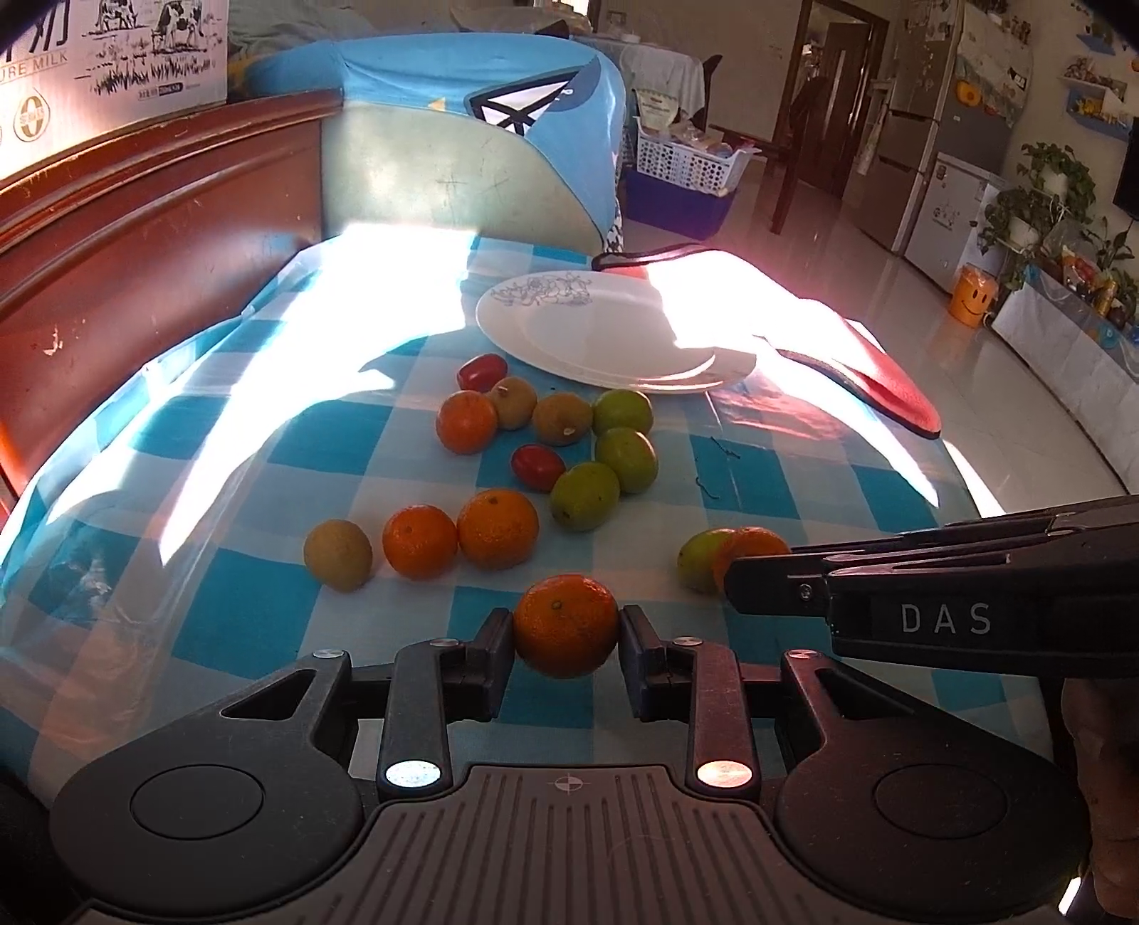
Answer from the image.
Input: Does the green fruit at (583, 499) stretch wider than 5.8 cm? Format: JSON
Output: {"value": false}
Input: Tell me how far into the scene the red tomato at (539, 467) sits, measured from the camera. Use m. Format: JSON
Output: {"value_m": 0.244}
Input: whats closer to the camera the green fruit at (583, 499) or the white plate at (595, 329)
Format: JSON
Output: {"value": "green fruit"}
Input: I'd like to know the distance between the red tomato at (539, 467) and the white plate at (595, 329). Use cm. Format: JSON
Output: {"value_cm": 17.3}
